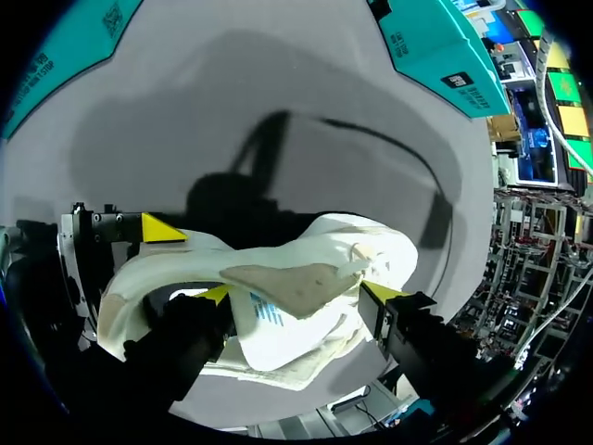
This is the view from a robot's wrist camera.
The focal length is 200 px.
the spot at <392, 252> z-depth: 6 in
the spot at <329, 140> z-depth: 8 in
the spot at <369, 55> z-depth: 8 in
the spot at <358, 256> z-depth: 5 in
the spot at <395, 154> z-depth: 9 in
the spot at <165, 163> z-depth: 6 in
